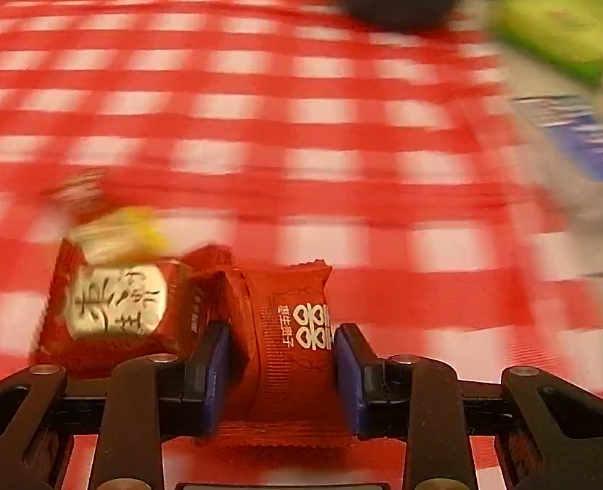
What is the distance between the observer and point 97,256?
19.9 centimetres

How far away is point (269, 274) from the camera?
0.146 m

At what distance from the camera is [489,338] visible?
0.195 m

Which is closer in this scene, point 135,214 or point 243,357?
point 243,357

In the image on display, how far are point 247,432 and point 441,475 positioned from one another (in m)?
0.075

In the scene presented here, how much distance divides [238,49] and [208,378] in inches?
12.02

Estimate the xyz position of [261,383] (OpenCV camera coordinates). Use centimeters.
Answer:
(-1.0, 3.4, 12.9)

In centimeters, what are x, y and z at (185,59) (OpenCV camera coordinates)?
(-7.8, -12.4, 34.2)

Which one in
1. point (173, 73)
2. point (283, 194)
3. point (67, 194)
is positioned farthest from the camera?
point (173, 73)

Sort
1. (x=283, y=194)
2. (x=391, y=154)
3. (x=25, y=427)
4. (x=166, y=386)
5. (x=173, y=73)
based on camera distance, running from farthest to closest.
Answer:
(x=173, y=73), (x=391, y=154), (x=283, y=194), (x=166, y=386), (x=25, y=427)

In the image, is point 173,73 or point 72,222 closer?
point 72,222

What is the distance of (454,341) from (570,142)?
0.134 m

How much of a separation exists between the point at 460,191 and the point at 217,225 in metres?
0.114

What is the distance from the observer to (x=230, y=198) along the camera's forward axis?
0.797 ft

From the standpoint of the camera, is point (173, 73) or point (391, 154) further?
point (173, 73)

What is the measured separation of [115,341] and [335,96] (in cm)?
21.6

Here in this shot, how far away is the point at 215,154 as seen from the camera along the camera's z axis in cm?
26.6

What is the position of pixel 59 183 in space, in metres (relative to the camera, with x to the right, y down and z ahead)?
(-0.117, -0.029, 0.243)

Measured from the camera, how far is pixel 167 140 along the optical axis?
0.274 m

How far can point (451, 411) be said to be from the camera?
79mm

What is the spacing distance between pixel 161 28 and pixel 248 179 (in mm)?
201

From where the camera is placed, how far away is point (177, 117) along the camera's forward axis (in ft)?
0.955

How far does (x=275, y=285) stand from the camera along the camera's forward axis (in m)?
0.144
